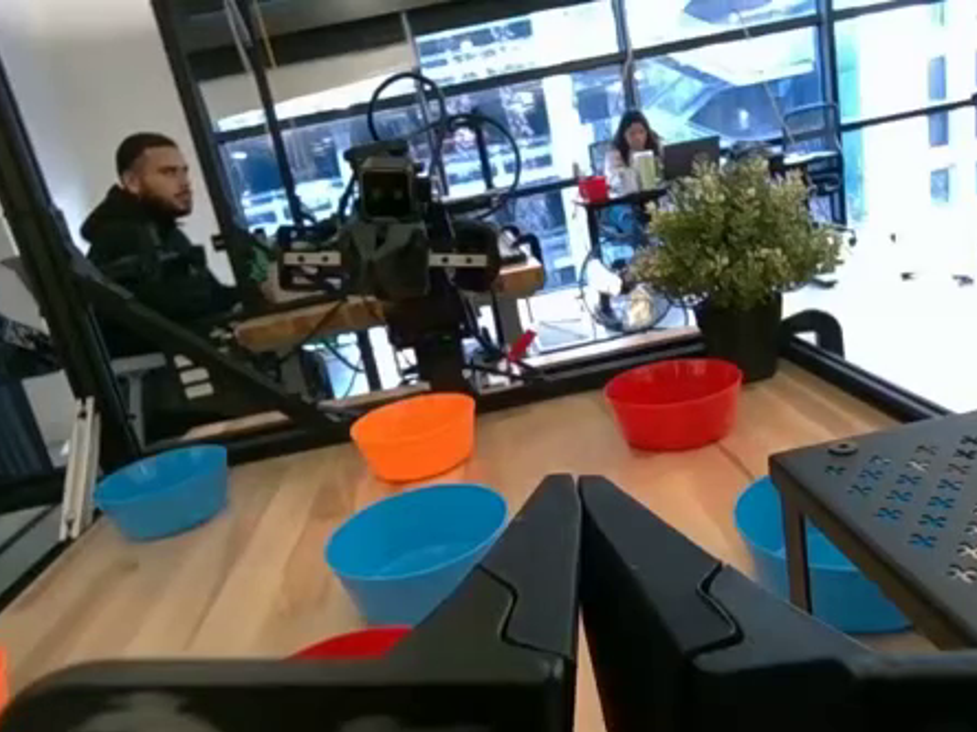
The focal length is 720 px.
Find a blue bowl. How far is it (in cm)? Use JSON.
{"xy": [410, 546], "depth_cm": 49.9}
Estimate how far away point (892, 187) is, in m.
4.318
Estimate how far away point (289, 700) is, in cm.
3.5
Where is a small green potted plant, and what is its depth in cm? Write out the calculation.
Location: (742, 245)
Edge pixels: (698, 321), (781, 178)
Size in the image = sqrt((781 - 698)**2 + (321 - 178)**2) = 165 px
Physical size ~ 15.1 cm
Distance from the camera = focal length * physical size / size in the image = 720 * 15.1 / 165 = 65.9 cm
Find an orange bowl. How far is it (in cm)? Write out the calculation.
Location: (405, 449)
Edge pixels: (363, 456), (474, 419)
Size in the image = sqrt((474 - 363)**2 + (456 - 419)**2) = 117 px
Physical size ~ 10.4 cm
Distance from the camera = focal length * physical size / size in the image = 720 * 10.4 / 117 = 64.0 cm
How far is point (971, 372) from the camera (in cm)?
273.8
